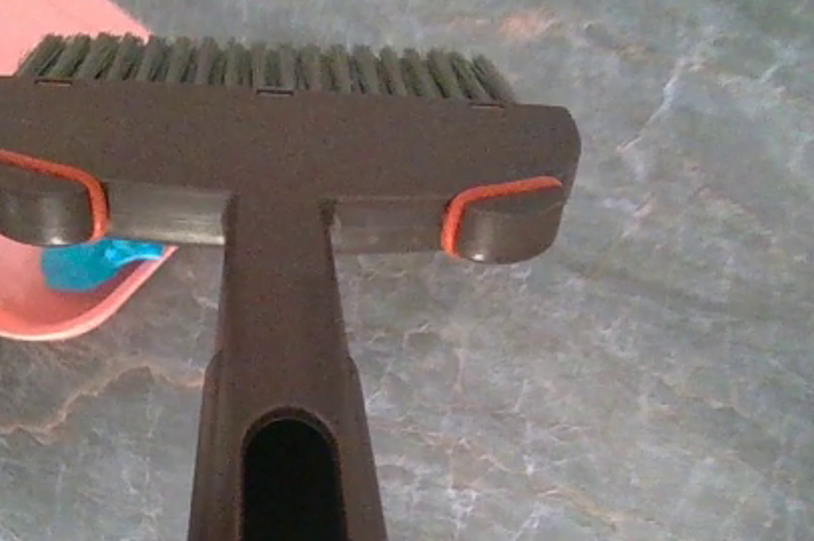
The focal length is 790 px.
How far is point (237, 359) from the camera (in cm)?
11.0
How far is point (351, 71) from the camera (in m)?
0.201
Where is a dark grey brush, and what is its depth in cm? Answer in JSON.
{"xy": [267, 133], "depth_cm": 16.9}
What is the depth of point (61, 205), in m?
0.151
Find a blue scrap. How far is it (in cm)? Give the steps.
Pixel: (97, 267)
Edges: (42, 274), (163, 253)
Size in pixels = √((163 - 42)² + (274 - 253)²) = 123 px
Real size ≈ 4.7 cm
Depth = focal length · real size / size in pixels = 790 · 4.7 / 123 = 30.2 cm
